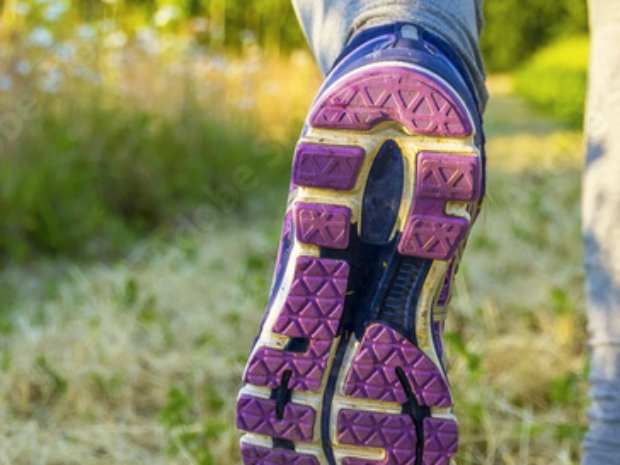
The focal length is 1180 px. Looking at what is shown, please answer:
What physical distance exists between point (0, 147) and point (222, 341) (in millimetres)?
1548

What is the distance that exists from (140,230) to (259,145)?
186cm

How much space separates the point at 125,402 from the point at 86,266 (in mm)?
1518

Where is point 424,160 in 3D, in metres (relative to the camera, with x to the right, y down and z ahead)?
(0.08, -0.05, 0.81)

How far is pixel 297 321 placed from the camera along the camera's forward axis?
0.85 metres

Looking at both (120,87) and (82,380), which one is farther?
(120,87)

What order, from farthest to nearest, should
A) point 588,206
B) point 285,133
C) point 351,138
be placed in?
point 285,133 > point 588,206 > point 351,138

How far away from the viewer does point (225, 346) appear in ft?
7.44

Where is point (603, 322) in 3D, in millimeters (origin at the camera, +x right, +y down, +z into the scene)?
(310, 95, 1233)

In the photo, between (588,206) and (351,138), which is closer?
(351,138)

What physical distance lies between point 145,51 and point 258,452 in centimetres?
522

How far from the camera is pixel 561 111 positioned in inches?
433

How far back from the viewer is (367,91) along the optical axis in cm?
80

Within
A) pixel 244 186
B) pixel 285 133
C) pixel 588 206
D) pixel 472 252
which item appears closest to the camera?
pixel 588 206

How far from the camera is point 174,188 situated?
4.45 m

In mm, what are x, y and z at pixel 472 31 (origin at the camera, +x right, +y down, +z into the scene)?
(123, -152, 879)

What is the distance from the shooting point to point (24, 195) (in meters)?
3.41

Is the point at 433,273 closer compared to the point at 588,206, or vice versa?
the point at 433,273

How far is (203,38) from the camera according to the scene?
9.74 meters

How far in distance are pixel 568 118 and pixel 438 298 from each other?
9.60m

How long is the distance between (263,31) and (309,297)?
1088cm

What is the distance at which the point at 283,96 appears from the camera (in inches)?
286

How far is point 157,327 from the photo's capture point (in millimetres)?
2508
